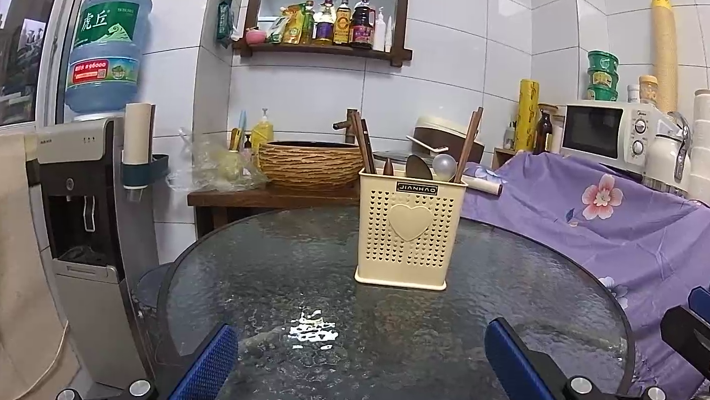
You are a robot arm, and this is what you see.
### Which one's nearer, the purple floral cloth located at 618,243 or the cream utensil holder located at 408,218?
The cream utensil holder

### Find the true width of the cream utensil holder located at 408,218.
13.0 cm

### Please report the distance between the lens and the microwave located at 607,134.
81.4 cm

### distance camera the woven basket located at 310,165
92.3 cm

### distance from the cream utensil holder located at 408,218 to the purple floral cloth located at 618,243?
71.0 cm

